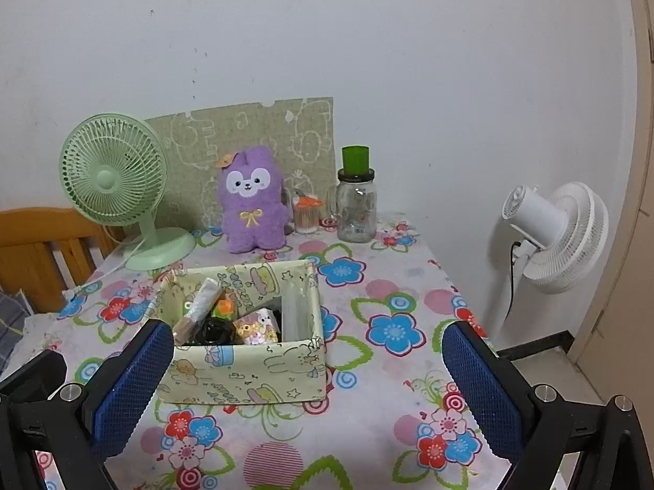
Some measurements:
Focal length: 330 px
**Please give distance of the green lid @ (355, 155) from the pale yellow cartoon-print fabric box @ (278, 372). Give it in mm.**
About 417 millimeters apart.

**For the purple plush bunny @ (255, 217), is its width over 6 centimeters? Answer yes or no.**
yes

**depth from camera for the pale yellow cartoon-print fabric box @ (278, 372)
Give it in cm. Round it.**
The depth is 29 centimeters.

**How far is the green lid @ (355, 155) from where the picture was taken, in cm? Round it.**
It's roughly 58 centimeters from the lens.

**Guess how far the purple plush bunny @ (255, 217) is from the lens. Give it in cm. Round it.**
Close to 62 centimeters.

